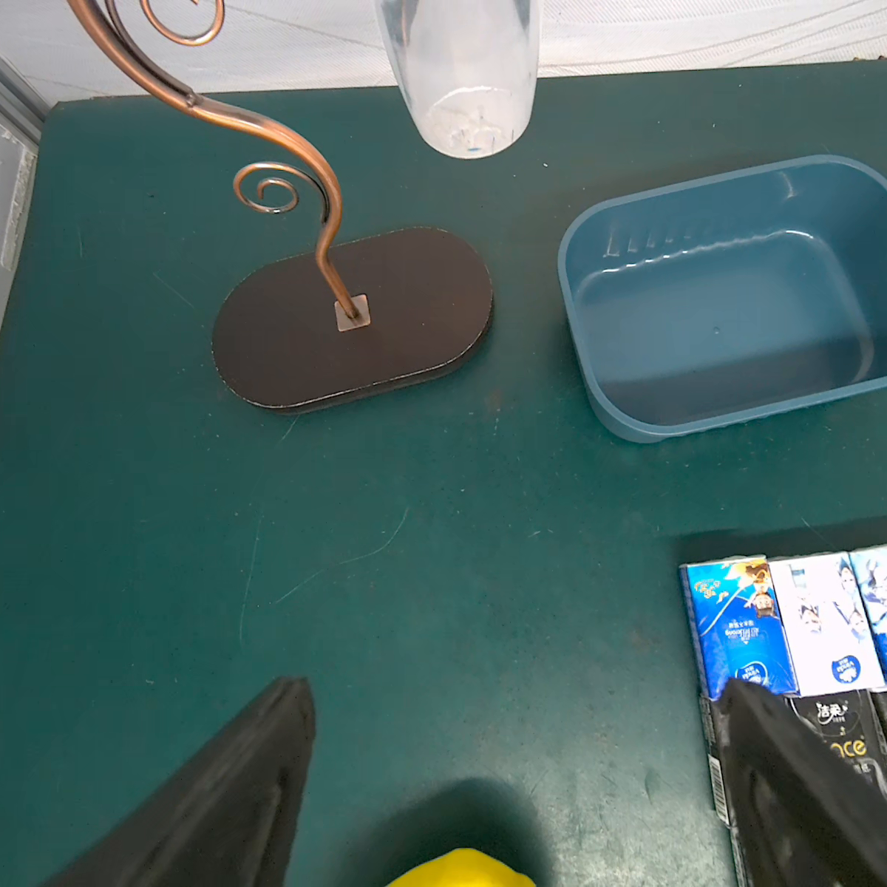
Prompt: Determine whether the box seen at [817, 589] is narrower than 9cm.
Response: yep

